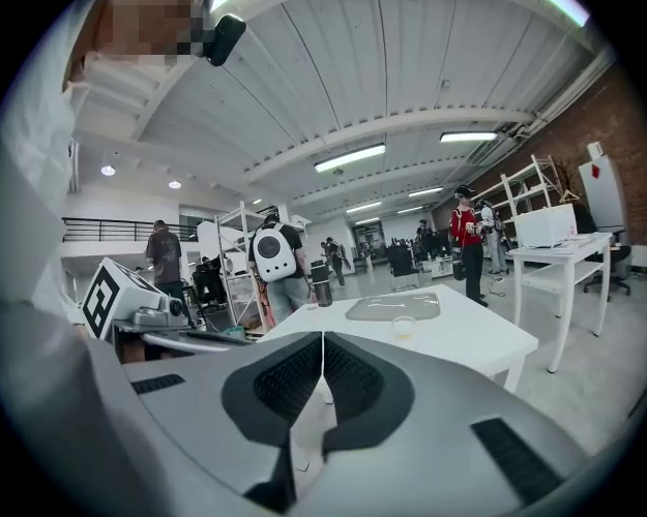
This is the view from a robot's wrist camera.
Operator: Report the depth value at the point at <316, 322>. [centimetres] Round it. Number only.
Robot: 66
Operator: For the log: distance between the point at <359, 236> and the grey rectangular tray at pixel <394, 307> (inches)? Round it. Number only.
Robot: 206
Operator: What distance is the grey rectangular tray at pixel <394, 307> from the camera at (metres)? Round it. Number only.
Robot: 0.61
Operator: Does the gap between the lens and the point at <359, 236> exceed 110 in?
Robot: yep
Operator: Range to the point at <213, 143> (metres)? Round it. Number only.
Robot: 1.69
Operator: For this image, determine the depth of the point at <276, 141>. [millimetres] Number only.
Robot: 2066
